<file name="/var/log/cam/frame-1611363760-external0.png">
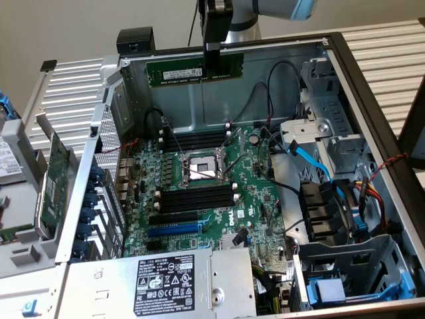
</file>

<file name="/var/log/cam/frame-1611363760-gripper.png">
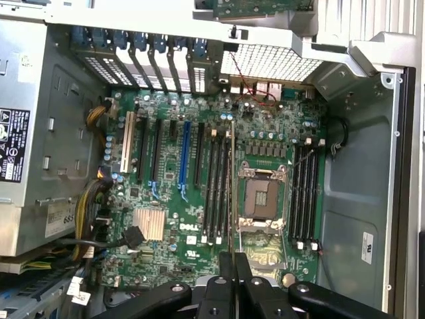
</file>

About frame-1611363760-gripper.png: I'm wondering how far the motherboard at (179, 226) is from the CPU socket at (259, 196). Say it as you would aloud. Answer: Twelve centimetres.
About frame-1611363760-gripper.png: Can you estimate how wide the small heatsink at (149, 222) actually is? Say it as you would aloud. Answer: Four centimetres.
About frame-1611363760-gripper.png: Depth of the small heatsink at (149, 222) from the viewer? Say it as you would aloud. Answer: Thirty-six centimetres.
